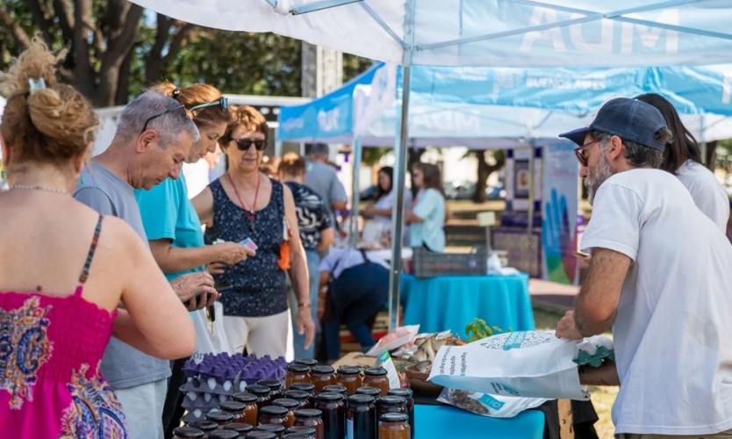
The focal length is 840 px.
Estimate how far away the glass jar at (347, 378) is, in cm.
260.0
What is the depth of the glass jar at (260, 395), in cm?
234.6
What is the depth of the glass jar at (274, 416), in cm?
213.5
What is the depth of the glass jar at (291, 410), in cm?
223.0
